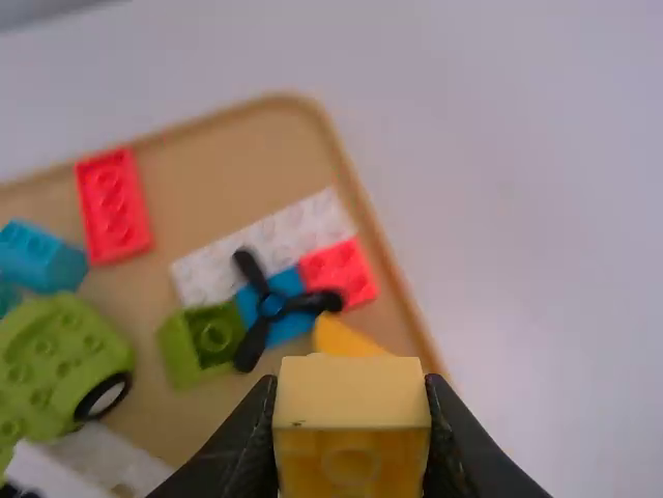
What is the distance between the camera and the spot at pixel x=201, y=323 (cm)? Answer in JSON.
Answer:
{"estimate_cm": 20.6}
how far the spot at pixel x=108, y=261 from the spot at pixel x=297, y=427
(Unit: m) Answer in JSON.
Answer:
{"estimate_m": 0.197}
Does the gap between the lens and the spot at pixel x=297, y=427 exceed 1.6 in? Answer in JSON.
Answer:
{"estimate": true}
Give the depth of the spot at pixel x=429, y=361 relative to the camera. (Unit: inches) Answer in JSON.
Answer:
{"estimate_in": 8.5}
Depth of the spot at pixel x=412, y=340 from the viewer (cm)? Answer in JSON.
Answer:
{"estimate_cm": 22.1}
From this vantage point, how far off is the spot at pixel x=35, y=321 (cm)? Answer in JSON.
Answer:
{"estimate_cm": 19.2}
